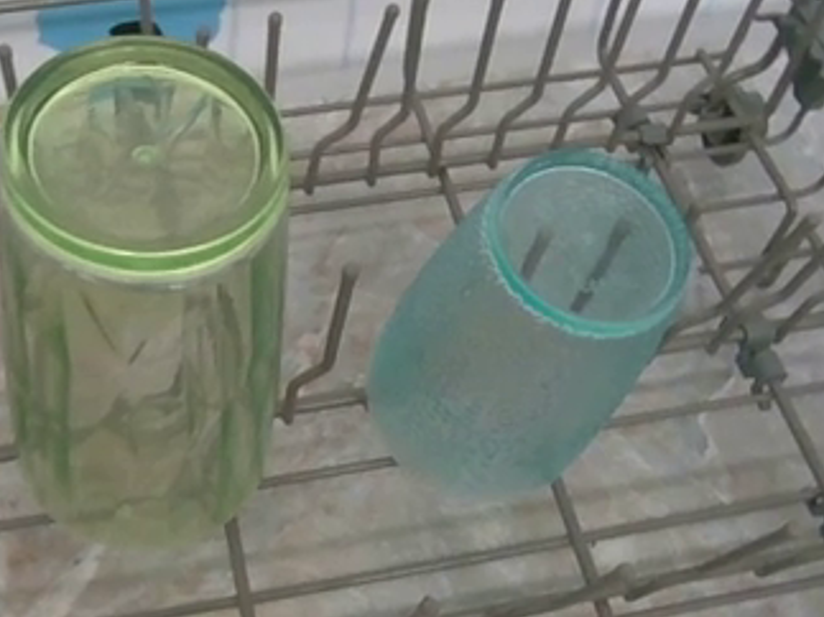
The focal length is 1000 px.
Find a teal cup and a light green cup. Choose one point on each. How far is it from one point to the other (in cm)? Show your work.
Teal cup: at (521, 330), depth ≈ 24.9 cm
Light green cup: at (141, 291), depth ≈ 20.0 cm
Difference across the image ≈ 8.8 cm
Depth difference = 24.9 − 20.0 = 4.9 cm
Distance = √(difference across the image² + depth difference²) = √(8.8² + 4.9²) = 10.1 cm
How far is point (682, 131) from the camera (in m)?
0.407
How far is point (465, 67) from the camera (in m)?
0.505
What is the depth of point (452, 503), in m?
0.367
